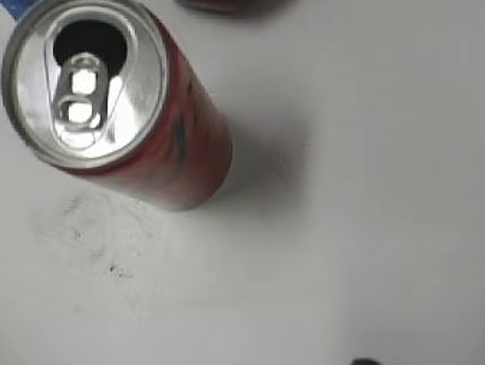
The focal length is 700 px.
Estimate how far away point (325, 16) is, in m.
0.33
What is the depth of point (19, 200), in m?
0.37
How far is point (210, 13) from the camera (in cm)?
34.3
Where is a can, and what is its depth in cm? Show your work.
Pixel: (106, 101)
Edges: (92, 178), (152, 15)
Apparent span = sqrt((152 - 92)**2 + (178 - 15)**2) = 174 px
Physical span ~ 5.1 cm
Depth = focal length * physical span / apparent span = 700 * 5.1 / 174 = 20.5 cm
